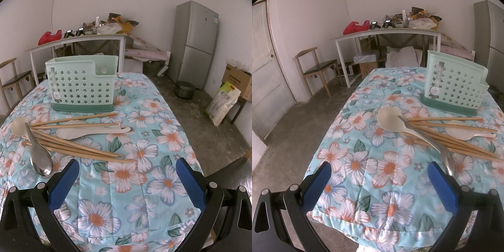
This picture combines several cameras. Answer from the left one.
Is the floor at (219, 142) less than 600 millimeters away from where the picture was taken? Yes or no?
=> no
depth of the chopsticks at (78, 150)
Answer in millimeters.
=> 179 millimeters
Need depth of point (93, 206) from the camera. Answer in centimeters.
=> 11.8 centimeters
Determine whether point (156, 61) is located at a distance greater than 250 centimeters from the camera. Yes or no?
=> no
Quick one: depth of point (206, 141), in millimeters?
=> 872 millimeters
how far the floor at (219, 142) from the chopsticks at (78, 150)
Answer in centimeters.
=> 117.9 centimeters
